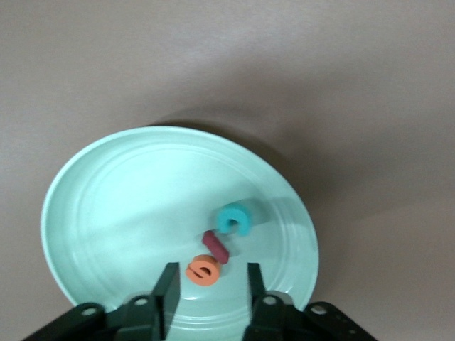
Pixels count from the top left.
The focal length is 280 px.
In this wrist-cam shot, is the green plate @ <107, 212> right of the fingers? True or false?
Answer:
False
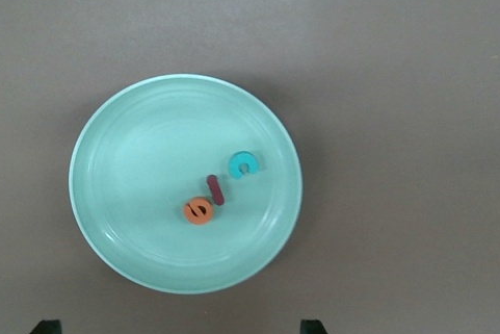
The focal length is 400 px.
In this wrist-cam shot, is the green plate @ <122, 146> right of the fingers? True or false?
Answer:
False
